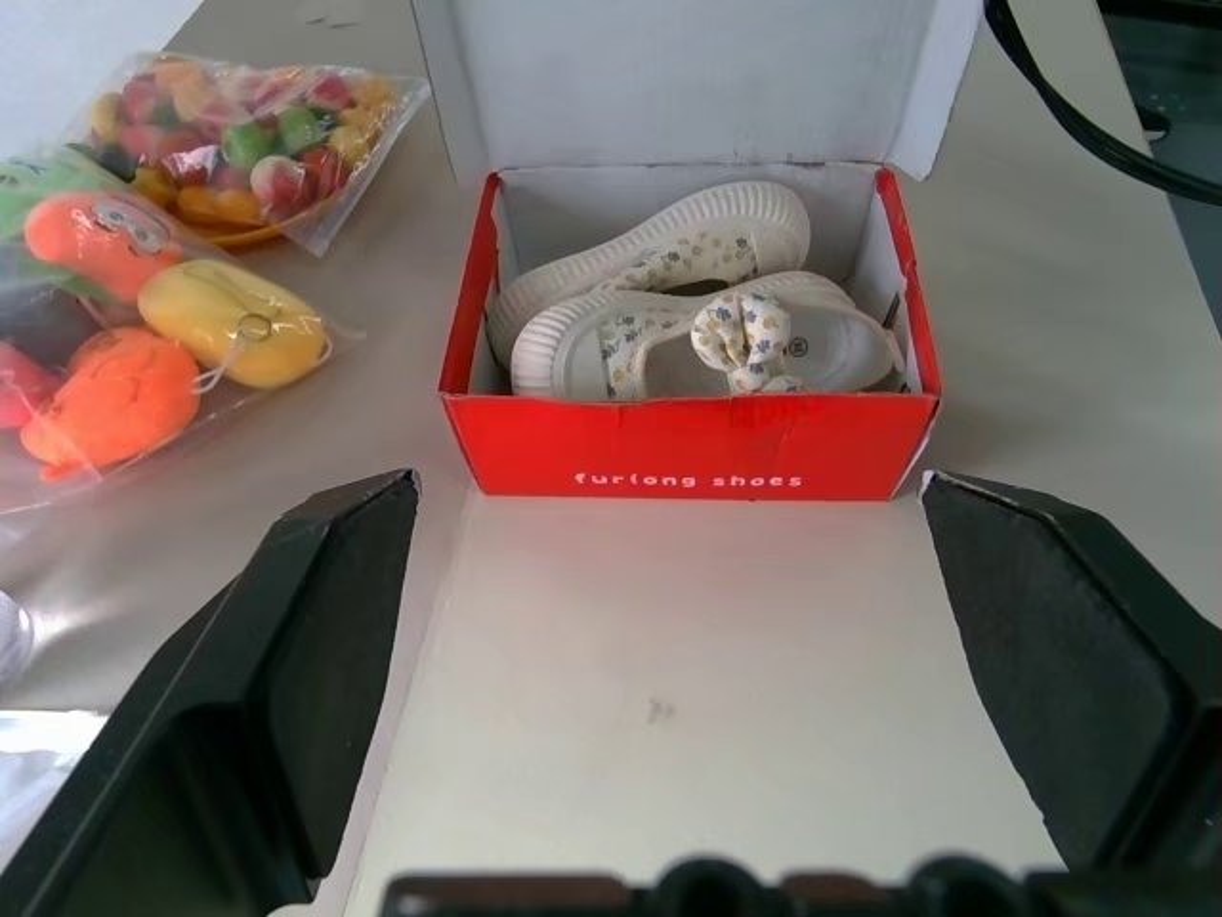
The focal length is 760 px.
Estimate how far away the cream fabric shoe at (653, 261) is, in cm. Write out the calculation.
True size ≈ 14.6 cm
Edges: (490, 315), (805, 211)
Apparent size = √((805 − 490)² + (315 − 211)²) = 332 px
Depth = focal length × true size ÷ apparent size = 760 × 14.6 ÷ 332 = 33.4 cm
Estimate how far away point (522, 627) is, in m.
0.31
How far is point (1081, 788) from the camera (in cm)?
7.0
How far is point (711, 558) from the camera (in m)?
0.32
